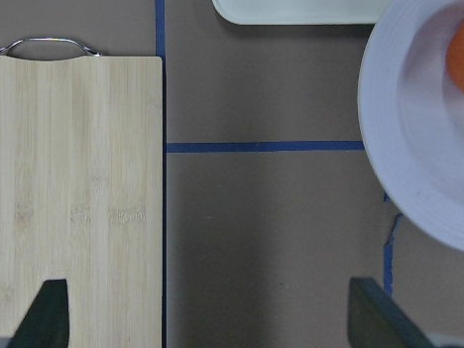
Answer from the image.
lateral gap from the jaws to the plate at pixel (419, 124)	Right 21.4 centimeters.
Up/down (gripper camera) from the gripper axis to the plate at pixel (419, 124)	Up.
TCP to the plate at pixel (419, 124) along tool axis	25.6 centimeters.
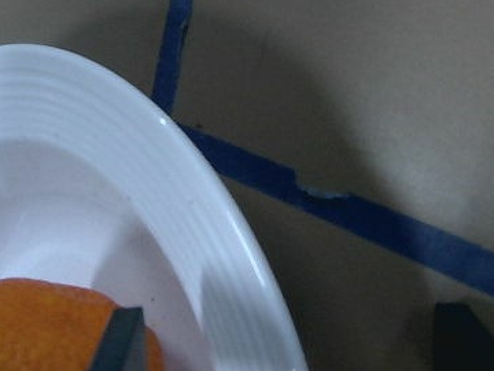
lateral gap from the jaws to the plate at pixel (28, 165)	Left 8.2 centimeters.
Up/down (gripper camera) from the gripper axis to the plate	Up.
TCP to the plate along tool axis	5.4 centimeters.
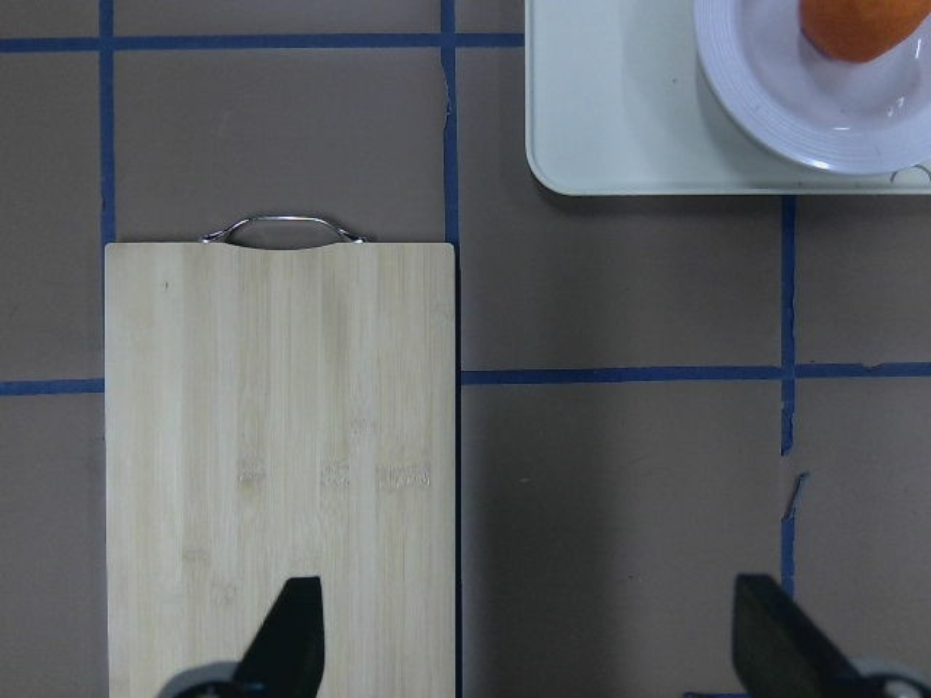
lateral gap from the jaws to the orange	Right 23.2 centimeters.
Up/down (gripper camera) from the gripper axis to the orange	Up.
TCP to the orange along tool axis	28.9 centimeters.
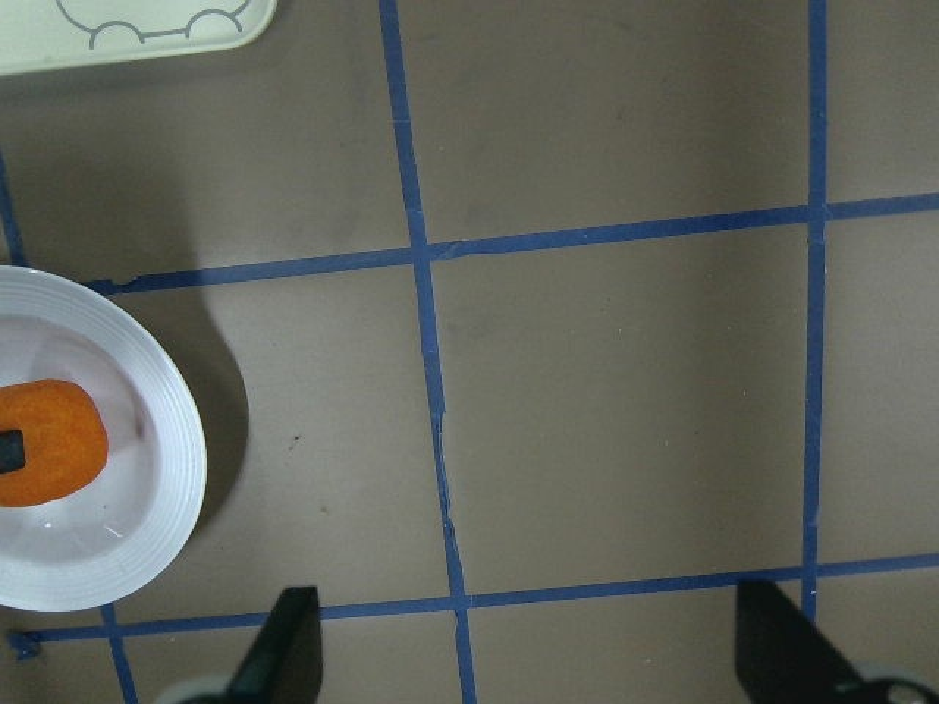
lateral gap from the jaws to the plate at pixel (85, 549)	Left 26.3 centimeters.
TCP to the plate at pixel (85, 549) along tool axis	27.0 centimeters.
